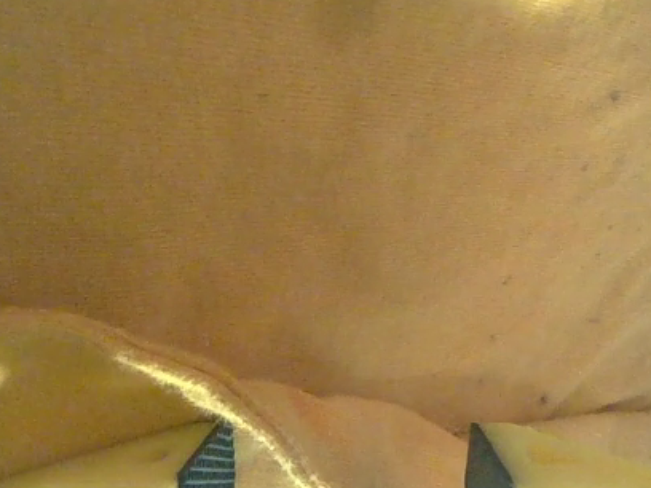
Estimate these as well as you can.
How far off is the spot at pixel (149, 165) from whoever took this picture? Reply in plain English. That's 69 mm.
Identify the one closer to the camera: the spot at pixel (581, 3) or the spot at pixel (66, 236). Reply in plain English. the spot at pixel (66, 236)
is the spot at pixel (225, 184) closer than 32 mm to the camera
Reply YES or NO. NO
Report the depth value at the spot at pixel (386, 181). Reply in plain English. Somewhere near 91 mm.
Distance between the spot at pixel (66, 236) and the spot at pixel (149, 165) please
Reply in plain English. 12 mm
